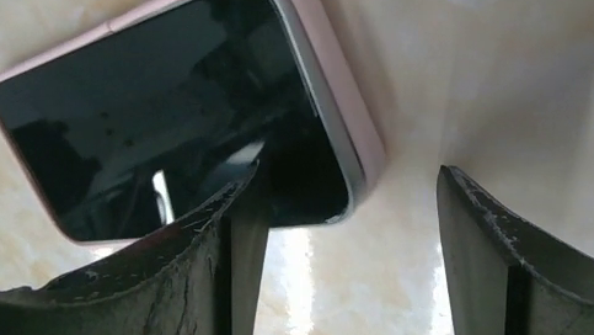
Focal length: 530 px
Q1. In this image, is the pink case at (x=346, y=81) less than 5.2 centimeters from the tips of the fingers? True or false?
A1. True.

